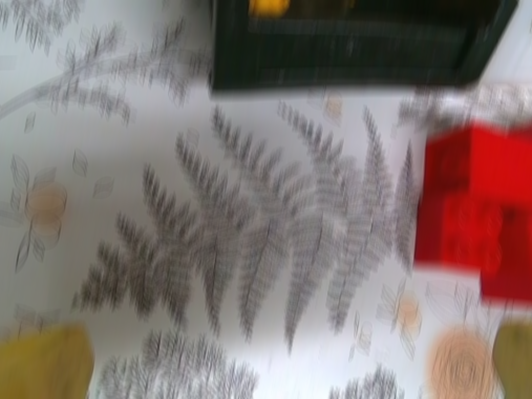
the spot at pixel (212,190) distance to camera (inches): 6.6
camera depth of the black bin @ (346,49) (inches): 5.9
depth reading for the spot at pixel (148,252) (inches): 6.1
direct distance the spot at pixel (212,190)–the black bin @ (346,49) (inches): 3.0
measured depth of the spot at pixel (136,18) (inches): 6.6
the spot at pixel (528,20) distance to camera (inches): 6.3
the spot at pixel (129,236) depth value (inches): 6.1
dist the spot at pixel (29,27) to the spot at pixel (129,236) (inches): 3.4
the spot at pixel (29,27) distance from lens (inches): 6.1
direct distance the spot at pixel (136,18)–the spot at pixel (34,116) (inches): 2.2
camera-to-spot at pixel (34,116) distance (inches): 5.9
